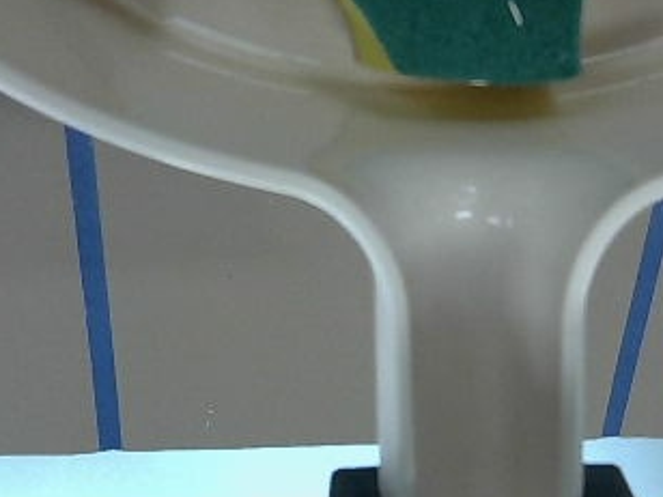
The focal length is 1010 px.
the depth at the point at (x=209, y=13) in metres? Format: JSON
Answer:
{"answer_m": 0.192}
Is the point at (x=319, y=366) nearer the camera than the point at (x=608, y=147) is? Format: JSON
Answer:
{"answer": false}
Compute the depth difference, the point at (x=52, y=437) minus the point at (x=214, y=84). Report lengths in metres. Format: JSON
Answer:
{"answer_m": 0.277}
How far is the point at (x=33, y=381) from where the picture was taken in metres? Format: JSON
Answer:
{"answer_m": 0.442}
Measure how far the point at (x=52, y=437) and the point at (x=209, y=13) are from each other. Report lengths in metres. Format: JSON
Answer:
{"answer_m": 0.313}
